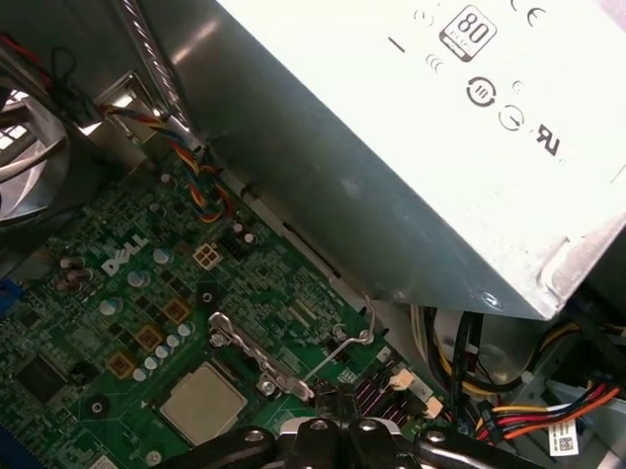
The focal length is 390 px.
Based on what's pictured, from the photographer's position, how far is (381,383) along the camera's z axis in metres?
0.204

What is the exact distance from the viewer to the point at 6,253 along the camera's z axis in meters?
0.149

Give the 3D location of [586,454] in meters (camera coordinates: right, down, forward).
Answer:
(0.162, 0.130, 0.226)

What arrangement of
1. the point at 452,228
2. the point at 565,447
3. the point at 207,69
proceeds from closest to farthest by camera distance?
the point at 452,228, the point at 207,69, the point at 565,447

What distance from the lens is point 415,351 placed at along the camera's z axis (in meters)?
0.226

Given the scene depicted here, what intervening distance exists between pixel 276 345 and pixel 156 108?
143 mm

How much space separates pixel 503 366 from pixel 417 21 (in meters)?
0.215

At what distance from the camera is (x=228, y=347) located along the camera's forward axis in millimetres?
203

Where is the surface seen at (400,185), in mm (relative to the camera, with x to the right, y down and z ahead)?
(18, -10, 80)

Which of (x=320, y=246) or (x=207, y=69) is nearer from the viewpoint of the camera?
(x=207, y=69)

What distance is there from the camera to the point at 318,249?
221 mm

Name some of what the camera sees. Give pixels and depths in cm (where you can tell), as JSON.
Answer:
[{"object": "thin wire lever", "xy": [339, 349]}, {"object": "white label", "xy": [412, 146], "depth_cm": 7.8}]

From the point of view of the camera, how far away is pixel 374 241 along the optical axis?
125mm

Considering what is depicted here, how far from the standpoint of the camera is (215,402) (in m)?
0.194

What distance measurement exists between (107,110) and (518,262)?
143 mm

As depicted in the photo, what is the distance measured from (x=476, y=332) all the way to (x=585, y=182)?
0.166 meters

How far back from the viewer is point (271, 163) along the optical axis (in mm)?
151

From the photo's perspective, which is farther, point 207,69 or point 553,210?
point 207,69
